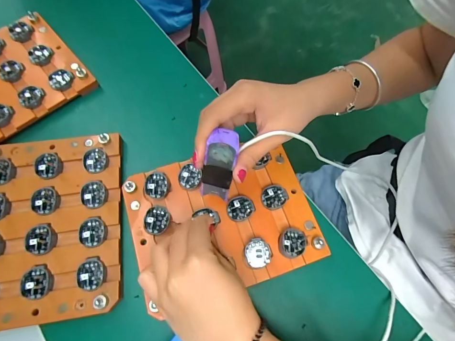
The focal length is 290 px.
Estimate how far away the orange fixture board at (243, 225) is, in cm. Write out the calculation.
Edges: (133, 245), (310, 205)
Real span ≈ 19.4 cm
Span in pixels = sqrt((310 - 133)^2 + (245 - 205)^2) = 181 px
Distance from the camera = focal length * real span / span in pixels = 290 * 19.4 / 181 = 31.1 cm
